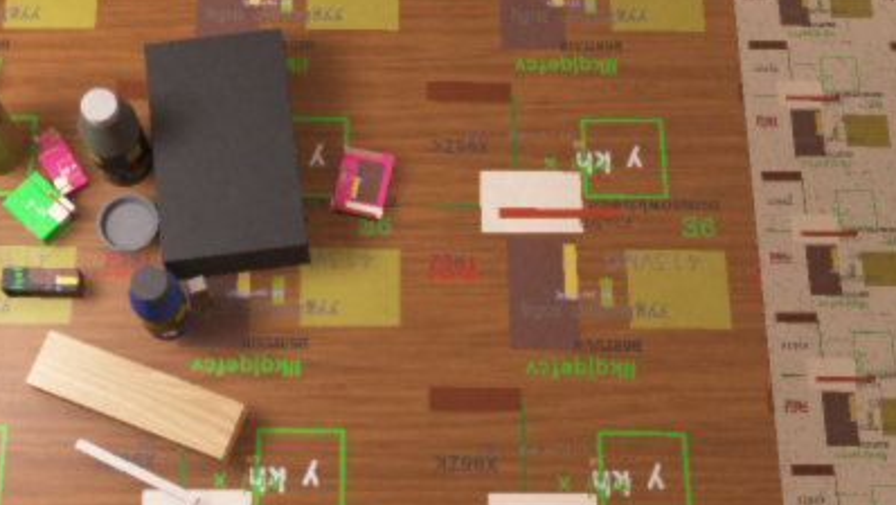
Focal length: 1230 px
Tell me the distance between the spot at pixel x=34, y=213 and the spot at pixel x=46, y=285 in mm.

72mm

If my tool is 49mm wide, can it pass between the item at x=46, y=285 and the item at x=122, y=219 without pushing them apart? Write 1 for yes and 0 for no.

0

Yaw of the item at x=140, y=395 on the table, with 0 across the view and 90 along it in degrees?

20°

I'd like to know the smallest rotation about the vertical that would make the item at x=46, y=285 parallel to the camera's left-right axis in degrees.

0°

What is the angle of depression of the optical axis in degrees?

72°

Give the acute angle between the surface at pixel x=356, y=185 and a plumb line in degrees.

90°

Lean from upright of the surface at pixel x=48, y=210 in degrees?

89°

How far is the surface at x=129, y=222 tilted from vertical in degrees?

90°

